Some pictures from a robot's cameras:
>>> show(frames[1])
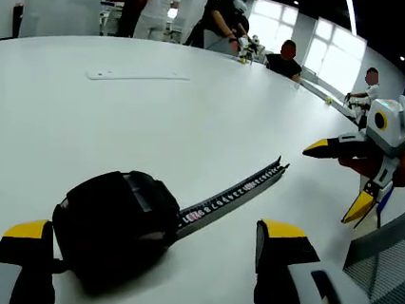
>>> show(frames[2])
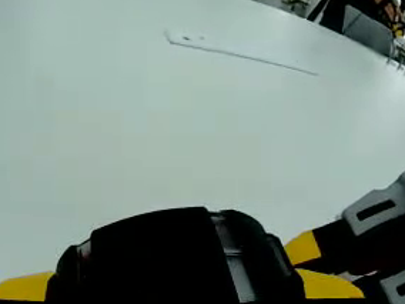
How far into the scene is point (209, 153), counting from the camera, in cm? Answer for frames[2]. 26.5 cm.
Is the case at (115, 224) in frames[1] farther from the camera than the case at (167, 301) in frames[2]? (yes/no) Yes.
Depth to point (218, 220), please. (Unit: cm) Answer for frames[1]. 22.3 cm.
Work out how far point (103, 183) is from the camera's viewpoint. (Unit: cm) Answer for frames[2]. 20.0 cm.
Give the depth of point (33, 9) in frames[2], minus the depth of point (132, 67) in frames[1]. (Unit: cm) -13.4 cm.
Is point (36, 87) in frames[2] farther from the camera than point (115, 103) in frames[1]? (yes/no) No.
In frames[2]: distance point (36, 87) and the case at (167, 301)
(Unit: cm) 25.8 cm.
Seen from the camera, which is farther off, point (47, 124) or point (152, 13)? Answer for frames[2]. Point (152, 13).
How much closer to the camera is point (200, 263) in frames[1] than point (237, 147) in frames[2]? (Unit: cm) 10.6 cm.
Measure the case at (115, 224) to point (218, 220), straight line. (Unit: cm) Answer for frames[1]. 15.1 cm.
